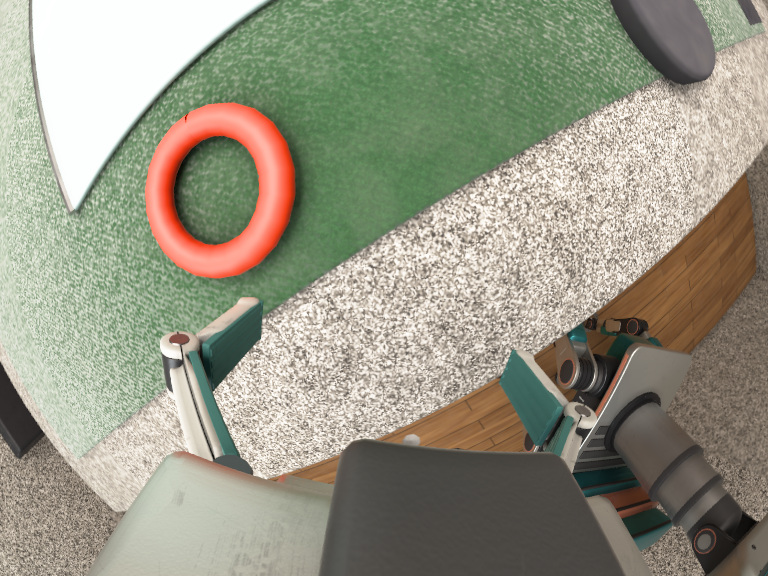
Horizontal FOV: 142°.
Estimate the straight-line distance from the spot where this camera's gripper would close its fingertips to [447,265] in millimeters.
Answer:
95

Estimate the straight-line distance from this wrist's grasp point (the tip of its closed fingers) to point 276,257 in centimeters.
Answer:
11.5

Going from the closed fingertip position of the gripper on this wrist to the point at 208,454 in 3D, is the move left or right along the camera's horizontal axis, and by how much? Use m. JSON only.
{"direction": "left", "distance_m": 0.050}

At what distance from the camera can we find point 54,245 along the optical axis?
22.2 cm

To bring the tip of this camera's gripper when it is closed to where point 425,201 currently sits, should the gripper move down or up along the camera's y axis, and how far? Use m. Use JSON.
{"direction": "up", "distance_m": 0.094}

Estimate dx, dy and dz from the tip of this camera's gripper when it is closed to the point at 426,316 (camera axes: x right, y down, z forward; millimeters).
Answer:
(32, -9, 78)

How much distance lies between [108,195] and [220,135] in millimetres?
154

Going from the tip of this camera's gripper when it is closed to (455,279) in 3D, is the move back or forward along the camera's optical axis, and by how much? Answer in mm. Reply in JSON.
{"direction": "forward", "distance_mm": 68}

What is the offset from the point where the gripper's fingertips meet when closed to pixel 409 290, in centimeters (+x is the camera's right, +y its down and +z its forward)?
(1.8, -3.0, 7.1)

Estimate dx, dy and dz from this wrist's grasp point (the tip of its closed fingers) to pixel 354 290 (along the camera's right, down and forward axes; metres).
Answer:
(-0.025, -0.030, 0.072)

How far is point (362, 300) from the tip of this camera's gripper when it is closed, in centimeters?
8.0

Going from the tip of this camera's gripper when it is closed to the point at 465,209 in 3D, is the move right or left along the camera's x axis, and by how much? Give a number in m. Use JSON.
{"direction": "right", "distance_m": 0.059}

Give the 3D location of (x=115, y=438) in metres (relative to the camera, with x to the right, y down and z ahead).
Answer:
(-0.429, 0.240, 0.319)

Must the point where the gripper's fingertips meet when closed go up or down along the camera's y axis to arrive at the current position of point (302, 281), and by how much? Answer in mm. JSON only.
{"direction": "up", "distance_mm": 37}

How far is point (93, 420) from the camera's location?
0.300 m

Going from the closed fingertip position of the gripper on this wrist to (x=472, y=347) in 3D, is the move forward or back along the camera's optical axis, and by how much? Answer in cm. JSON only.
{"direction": "forward", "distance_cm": 8.5}

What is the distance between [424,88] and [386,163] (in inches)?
2.52

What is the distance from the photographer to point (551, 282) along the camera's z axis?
237 millimetres

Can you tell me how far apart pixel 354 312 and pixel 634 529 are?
0.820 meters

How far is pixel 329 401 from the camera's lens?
0.273 m
